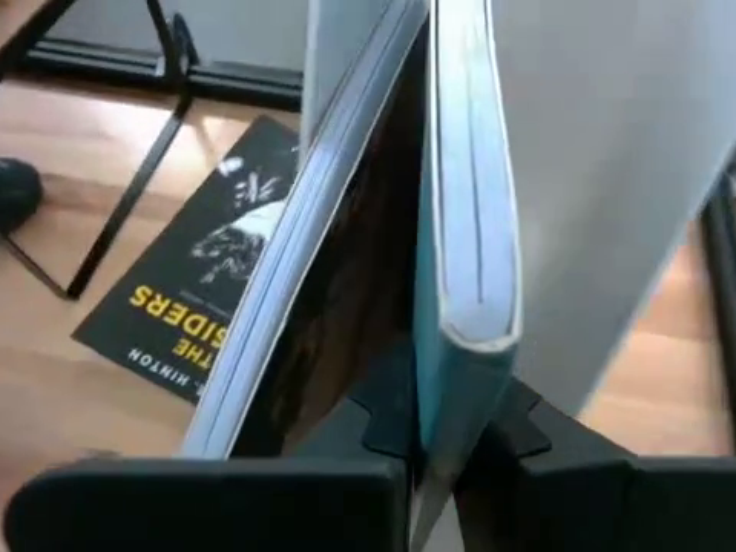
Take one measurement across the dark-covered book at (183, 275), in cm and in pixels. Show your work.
Real size ≈ 20.2 cm
Edge pixels: (133, 370), (268, 118)
Size in the image = sqrt((268 - 133)^2 + (370 - 118)^2) = 286 px
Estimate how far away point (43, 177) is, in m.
0.390
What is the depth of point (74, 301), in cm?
33.6
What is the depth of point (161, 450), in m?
0.289
